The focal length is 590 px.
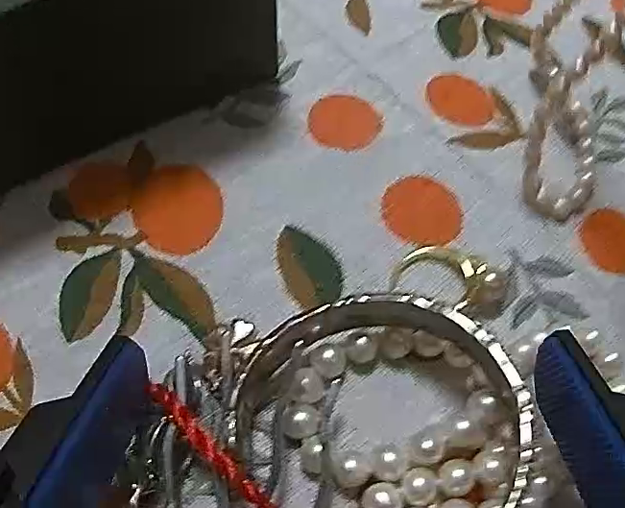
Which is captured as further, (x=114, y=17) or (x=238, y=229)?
(x=238, y=229)

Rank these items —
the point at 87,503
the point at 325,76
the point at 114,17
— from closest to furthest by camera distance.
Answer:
the point at 87,503 < the point at 114,17 < the point at 325,76

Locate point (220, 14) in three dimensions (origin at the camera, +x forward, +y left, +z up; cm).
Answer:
(13.9, 2.4, 6.0)

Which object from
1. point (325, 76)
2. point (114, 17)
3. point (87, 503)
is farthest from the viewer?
point (325, 76)

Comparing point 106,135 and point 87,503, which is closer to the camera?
point 87,503

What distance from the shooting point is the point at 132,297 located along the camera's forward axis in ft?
0.460

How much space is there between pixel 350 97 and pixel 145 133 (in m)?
0.061

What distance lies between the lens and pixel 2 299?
139 millimetres

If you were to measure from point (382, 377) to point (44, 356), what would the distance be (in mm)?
81

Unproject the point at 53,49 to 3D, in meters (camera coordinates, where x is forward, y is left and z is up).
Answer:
(0.122, 0.061, 0.046)

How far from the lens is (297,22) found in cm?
18.5

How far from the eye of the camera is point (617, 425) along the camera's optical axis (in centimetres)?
8.0

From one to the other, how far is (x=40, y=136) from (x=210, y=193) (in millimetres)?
49

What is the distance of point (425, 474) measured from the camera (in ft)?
0.363

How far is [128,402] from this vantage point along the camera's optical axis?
0.105 meters

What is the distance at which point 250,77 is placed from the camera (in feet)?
0.542

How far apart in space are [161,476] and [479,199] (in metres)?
0.106

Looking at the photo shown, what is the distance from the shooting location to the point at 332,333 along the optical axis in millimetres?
130

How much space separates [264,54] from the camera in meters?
0.160

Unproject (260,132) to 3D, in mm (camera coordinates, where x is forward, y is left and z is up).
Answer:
(163, 15, 34)

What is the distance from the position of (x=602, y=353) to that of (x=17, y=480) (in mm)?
127

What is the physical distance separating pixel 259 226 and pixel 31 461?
8.7 centimetres

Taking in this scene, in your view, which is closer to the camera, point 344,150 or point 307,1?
point 344,150
